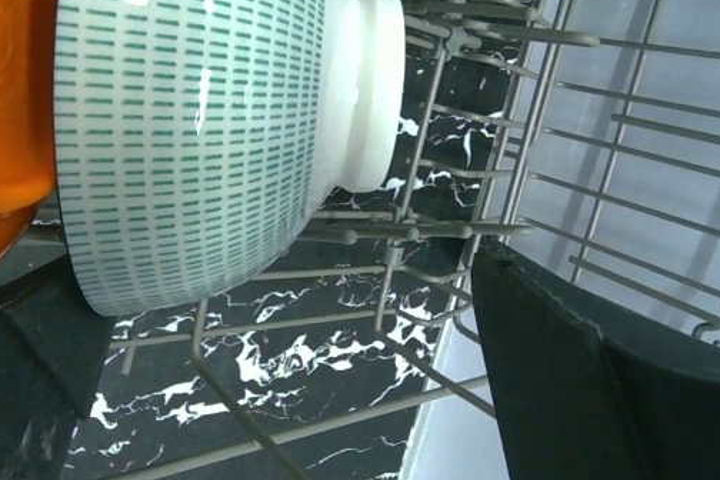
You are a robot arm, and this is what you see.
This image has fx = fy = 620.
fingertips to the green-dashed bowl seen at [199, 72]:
6.4 cm
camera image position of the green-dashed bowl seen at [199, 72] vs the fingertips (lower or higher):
higher
